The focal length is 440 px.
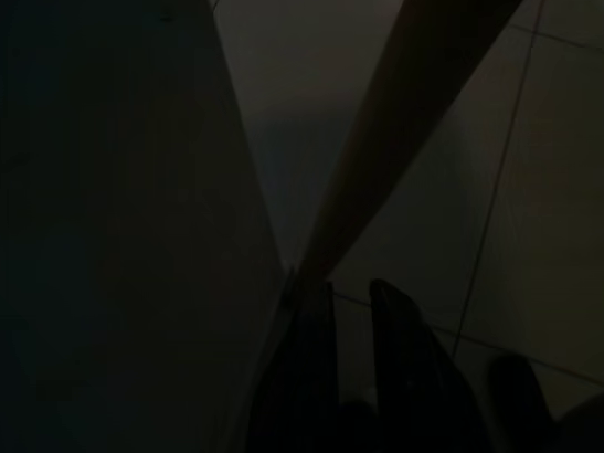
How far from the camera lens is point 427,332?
8.2 centimetres

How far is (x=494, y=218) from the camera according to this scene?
0.71 metres

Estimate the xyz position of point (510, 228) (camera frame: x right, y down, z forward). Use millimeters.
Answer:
(340, 3, 708)

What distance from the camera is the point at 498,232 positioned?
2.312 feet

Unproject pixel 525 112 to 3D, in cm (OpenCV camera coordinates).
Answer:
(39.5, -20.2, 77.3)

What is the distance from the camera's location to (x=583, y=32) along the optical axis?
817 mm

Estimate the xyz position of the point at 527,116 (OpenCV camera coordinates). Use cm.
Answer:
(39.8, -19.4, 77.1)

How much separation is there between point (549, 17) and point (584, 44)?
0.08 meters

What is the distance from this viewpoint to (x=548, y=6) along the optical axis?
82.8cm

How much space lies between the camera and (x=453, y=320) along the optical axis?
0.66m

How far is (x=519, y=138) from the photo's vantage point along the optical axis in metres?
0.76

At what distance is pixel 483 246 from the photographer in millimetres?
697

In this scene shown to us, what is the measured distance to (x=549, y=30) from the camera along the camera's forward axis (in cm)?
81.7
